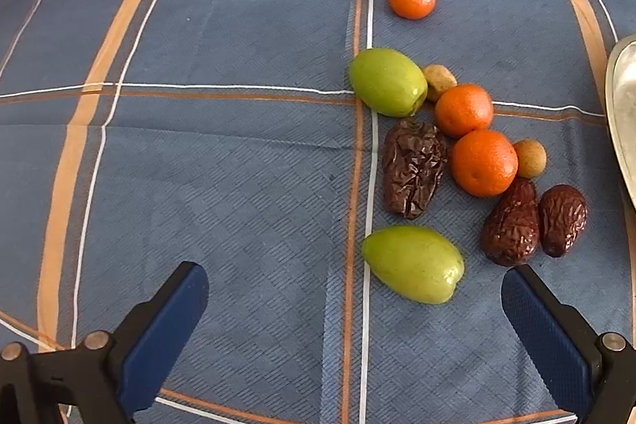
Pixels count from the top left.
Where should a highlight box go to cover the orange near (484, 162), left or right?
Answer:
right
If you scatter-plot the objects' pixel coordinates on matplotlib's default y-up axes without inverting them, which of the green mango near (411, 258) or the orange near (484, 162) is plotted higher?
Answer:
the green mango
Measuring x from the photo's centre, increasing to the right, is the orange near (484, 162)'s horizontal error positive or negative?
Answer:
positive
